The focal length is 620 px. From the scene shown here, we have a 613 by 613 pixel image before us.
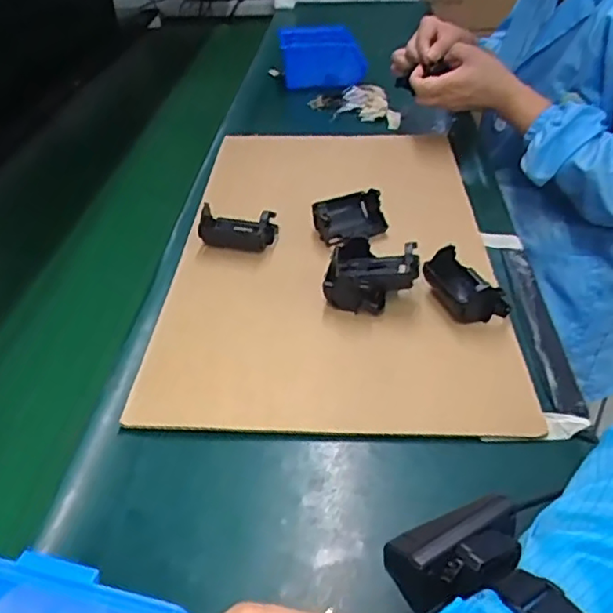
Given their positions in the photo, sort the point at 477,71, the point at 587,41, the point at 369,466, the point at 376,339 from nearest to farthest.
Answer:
the point at 369,466
the point at 376,339
the point at 587,41
the point at 477,71

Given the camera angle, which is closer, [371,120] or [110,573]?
[110,573]

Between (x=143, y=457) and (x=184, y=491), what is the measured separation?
0.040 metres

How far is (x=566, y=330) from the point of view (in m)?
0.852

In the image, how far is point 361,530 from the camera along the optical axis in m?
0.384

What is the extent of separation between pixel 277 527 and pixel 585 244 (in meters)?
0.599

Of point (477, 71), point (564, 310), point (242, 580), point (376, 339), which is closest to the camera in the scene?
point (242, 580)

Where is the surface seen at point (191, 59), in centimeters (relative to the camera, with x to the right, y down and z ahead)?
(-28.8, -62.2, 155.2)

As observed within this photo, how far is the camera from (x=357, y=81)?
99.5cm

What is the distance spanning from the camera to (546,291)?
83.0 cm

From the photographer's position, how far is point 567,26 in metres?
0.722

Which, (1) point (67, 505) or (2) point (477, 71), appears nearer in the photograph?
(1) point (67, 505)

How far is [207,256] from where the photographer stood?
612mm

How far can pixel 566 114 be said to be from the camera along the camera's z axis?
0.691m

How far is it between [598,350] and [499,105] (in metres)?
0.389

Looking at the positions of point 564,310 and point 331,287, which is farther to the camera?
point 564,310

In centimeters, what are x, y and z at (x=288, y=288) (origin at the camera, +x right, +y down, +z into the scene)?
(-1.7, -1.7, 58.0)

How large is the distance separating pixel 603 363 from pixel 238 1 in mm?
1204

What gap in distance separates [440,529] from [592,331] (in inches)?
24.58

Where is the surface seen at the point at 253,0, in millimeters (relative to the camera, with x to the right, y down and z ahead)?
(-129, -746, 1498)

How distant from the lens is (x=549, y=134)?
696 mm

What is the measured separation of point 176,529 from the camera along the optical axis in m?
0.391

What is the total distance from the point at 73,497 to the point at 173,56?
4.469 feet
